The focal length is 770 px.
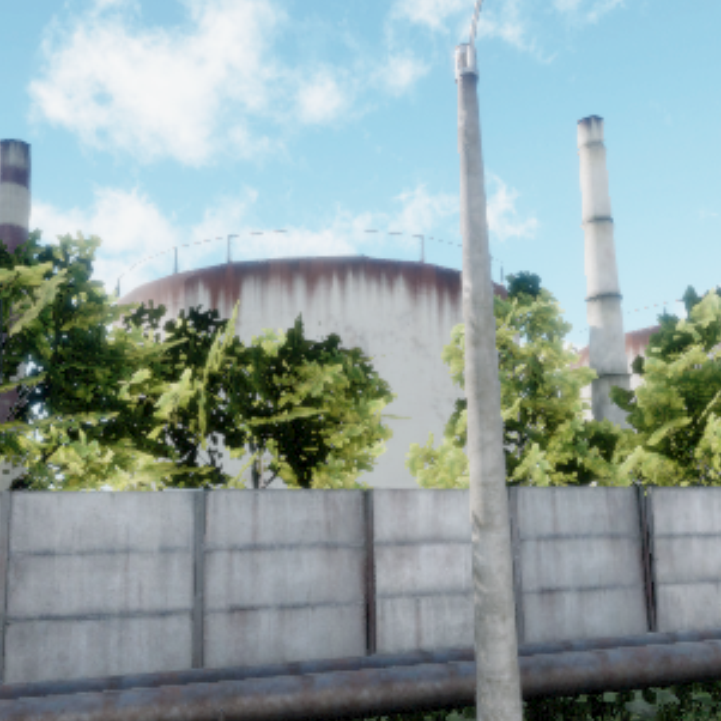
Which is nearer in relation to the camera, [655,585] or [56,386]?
[56,386]

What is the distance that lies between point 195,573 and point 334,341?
7.19 metres

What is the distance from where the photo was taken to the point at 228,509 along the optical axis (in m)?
12.2

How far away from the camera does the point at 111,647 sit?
11202mm

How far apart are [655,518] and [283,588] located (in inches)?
296

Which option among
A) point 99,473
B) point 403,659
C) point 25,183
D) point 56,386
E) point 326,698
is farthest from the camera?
point 25,183

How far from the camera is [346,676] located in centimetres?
959

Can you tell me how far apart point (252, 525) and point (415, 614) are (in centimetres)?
331

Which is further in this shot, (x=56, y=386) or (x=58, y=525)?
(x=56, y=386)

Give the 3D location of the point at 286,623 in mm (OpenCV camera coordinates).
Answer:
(-1238, 4341, 12223)

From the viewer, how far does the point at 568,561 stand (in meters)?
14.4

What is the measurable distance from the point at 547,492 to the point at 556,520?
56 cm

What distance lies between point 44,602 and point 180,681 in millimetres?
2764

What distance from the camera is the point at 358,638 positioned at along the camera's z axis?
12628 millimetres

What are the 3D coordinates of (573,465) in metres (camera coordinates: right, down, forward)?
(4.77, 2.47, 17.58)

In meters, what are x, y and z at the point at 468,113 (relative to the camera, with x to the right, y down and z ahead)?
(1.27, -2.93, 9.51)

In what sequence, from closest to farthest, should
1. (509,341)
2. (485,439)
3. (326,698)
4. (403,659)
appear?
1. (485,439)
2. (326,698)
3. (403,659)
4. (509,341)

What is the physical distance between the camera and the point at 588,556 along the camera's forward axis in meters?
14.6

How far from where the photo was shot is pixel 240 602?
1201 centimetres

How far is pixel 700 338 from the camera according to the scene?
86.1 ft

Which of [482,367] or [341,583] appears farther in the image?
[341,583]

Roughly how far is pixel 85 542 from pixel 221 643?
2.67 m

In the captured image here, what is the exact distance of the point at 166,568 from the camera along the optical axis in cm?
1168
